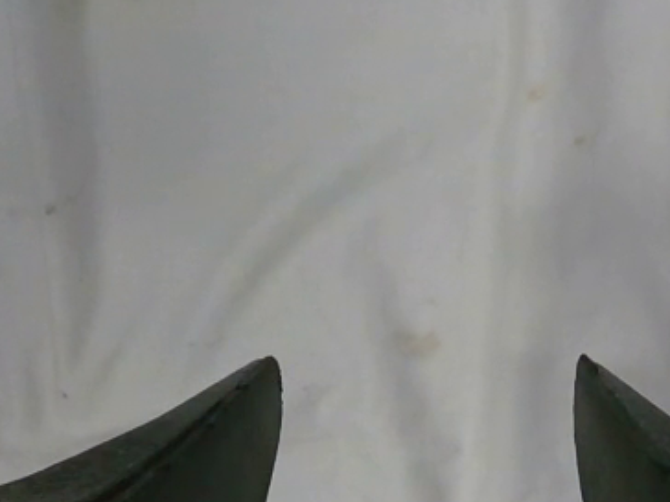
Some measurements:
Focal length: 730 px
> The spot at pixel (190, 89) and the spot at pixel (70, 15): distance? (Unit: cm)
6.3 centimetres
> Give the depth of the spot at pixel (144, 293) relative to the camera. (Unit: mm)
298 millimetres
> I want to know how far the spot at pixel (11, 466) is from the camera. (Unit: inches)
13.4 inches
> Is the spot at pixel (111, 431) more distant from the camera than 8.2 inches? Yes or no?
yes
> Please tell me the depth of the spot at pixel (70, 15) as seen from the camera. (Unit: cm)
30.5 centimetres
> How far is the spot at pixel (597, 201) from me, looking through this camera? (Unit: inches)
8.5 inches
